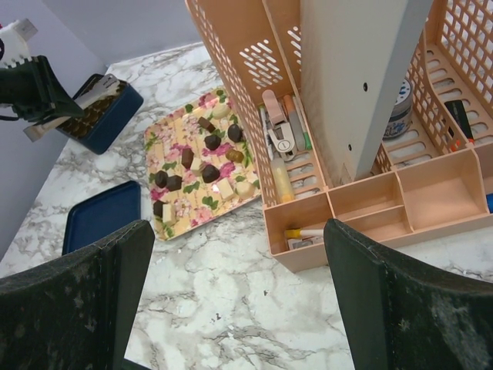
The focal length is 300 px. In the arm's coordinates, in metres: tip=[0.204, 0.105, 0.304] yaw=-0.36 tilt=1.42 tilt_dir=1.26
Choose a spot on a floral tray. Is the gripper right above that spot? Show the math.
Floral tray: pixel (192, 212)
Spot straight below the gripper: (331, 312)
Gap right in the picture ≈ -0.214 m
Gap up in the picture ≈ 0.180 m
Picture right, in the arm's axes = (cos(yaw), sin(yaw)) = (cos(-0.36), sin(-0.36)) = (0.936, -0.352)
Picture up, in the arm's axes = (-sin(yaw), cos(yaw)) = (0.352, 0.936)
Move = gap right · picture right + gap up · picture up = -0.214 · (0.936, -0.352) + 0.180 · (0.352, 0.936) = (-0.137, 0.244) m
New position = tip + move = (0.204, 0.105) + (-0.137, 0.244) = (0.067, 0.349) m
Length of the move = √((-0.137)² + 0.244²) = 0.280 m
Lined up (within 0.02 m)? 0.280 ≥ 0.02, so no
